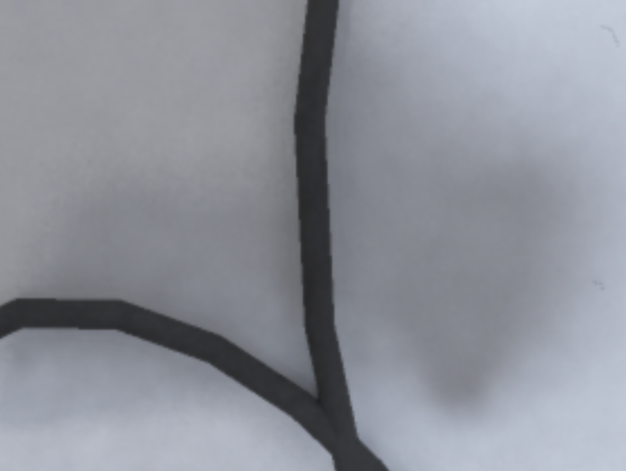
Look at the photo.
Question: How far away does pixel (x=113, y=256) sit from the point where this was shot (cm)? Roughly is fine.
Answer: 17 cm

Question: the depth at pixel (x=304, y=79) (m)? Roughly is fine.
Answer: 0.16 m

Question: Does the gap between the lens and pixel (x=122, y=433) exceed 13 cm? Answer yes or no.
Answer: yes

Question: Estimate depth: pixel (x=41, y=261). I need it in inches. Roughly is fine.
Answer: 7 in

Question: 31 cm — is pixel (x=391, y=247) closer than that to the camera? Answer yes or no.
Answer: yes

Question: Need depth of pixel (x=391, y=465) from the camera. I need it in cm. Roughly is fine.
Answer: 18 cm

